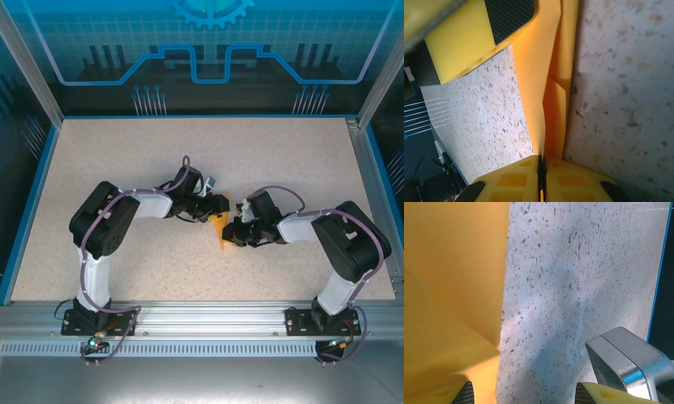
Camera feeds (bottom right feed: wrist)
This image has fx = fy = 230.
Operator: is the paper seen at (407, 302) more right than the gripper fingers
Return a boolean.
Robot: false
